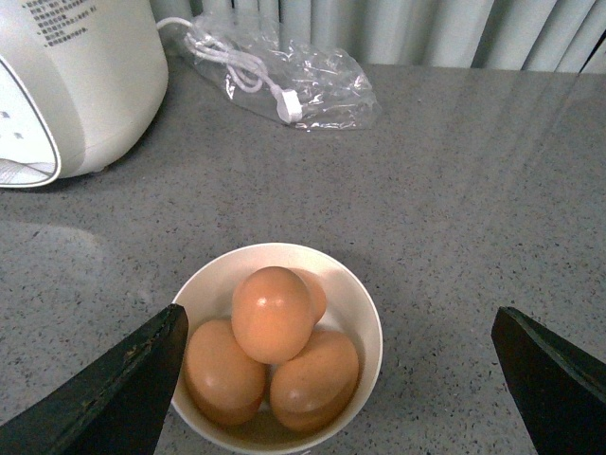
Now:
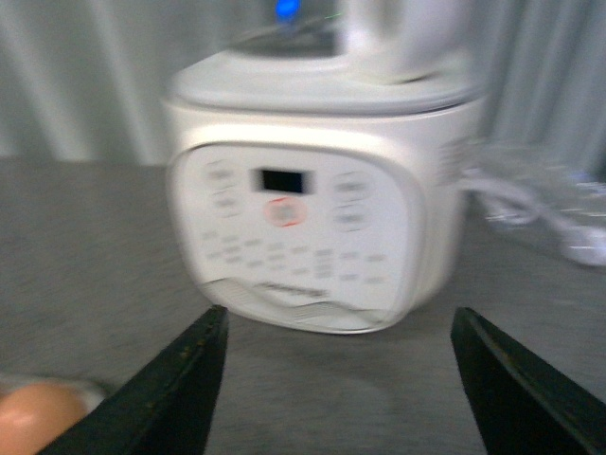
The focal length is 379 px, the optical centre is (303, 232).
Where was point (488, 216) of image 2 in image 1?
[225, 85]
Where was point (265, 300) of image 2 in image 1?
out of view
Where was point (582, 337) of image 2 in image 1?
[248, 179]
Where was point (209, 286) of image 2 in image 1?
out of view
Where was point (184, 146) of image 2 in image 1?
out of view
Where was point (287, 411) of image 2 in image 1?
out of view
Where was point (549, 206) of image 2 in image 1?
[273, 73]
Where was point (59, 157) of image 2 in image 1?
out of view
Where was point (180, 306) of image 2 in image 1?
out of view
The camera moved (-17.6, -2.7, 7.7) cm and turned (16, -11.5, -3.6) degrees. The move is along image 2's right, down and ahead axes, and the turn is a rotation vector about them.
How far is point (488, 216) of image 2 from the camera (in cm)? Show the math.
Match in image 1: (225, 85)
Lens distortion: small
Without the rotation = (225, 85) rotated by (-16, 11.5, 3.6) degrees = (310, 197)
Parallax in x = 310 - 488 = -178 px
Pixels from centre = 310 - 303 = 7 px
Depth = (focal length * move right - pixels from centre * move ahead) / parallax = (379 * (-17.6) - 7 * 7.7) / (-178) = (-6670.4 - 53.9) / (-178) = -6724.3 / (-178) = 37.8 cm
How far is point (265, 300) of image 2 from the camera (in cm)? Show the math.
Match in image 1: out of view, so can't triangulate
Estimated depth ≈ 25.1 cm
